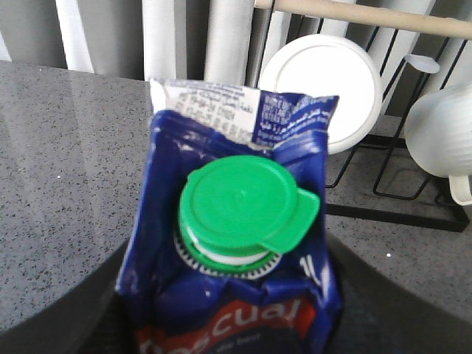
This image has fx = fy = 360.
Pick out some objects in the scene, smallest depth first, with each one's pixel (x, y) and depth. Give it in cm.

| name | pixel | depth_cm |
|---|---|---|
| white plate | [316, 66] | 25.0 |
| white mug | [438, 127] | 29.5 |
| black wire dish rack | [378, 179] | 35.3 |

